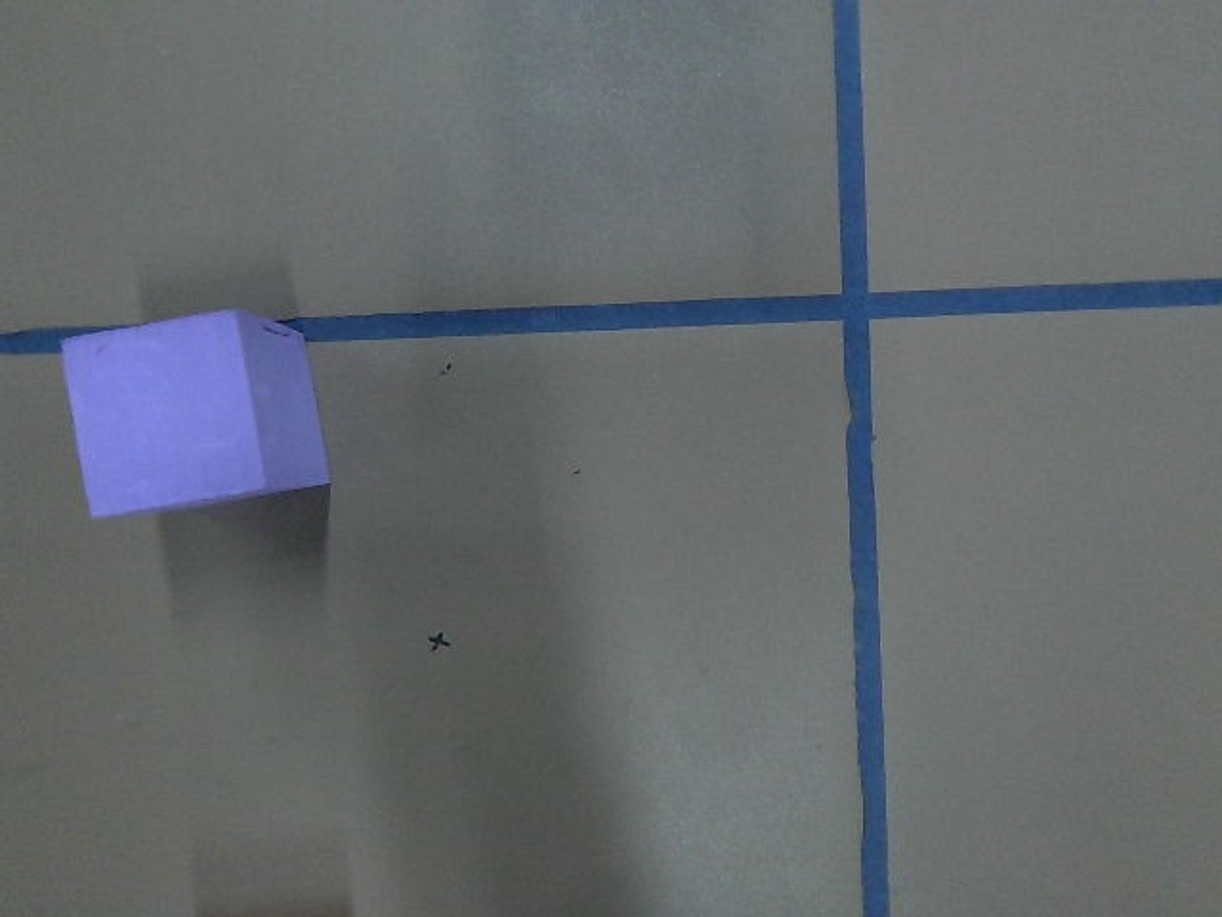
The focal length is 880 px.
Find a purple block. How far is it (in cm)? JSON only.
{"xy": [193, 409], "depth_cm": 28.5}
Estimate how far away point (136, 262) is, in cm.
34.4
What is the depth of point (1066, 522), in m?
0.34
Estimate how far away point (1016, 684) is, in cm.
33.8
